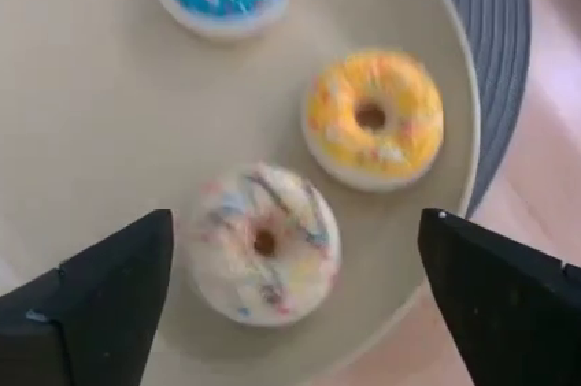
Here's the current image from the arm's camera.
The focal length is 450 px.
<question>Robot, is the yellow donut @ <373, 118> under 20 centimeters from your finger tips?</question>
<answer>yep</answer>
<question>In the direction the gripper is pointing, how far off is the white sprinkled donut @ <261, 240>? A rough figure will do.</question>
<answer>About 3 centimeters.</answer>
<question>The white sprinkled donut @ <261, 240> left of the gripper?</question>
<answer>yep</answer>
